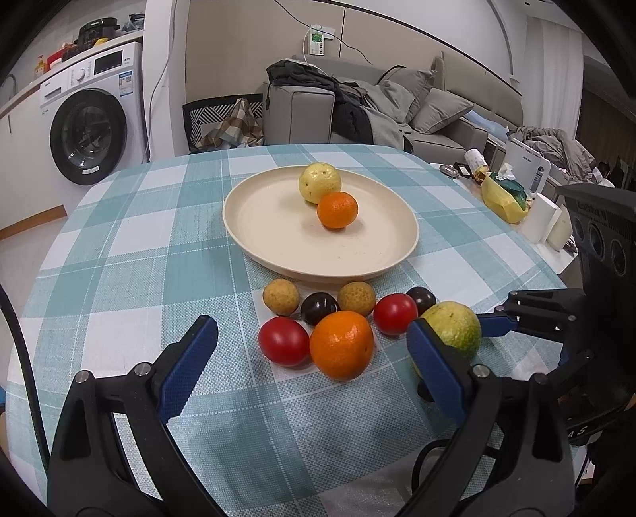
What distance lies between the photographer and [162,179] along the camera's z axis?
302 millimetres

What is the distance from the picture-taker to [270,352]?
0.417ft

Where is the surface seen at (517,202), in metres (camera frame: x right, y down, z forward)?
(0.592, -0.141, 0.505)

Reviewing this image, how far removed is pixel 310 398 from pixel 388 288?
10.9cm

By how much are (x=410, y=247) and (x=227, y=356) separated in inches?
6.66

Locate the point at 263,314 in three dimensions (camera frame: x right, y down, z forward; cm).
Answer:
(-3.3, 4.3, 16.3)

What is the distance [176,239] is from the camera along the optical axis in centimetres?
20.8

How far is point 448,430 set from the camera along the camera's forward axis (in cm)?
10.2

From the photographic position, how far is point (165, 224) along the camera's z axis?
0.732 ft

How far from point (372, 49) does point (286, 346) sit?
2220mm

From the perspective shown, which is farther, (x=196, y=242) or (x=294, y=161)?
(x=294, y=161)

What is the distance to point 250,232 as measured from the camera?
8.47 inches

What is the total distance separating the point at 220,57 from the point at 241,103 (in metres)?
0.40

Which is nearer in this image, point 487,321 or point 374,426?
point 374,426

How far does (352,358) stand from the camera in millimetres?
115

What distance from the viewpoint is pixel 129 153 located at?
2.754ft

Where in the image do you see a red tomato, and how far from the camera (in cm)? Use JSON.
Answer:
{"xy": [283, 346], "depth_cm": 12.6}

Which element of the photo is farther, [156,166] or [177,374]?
[156,166]
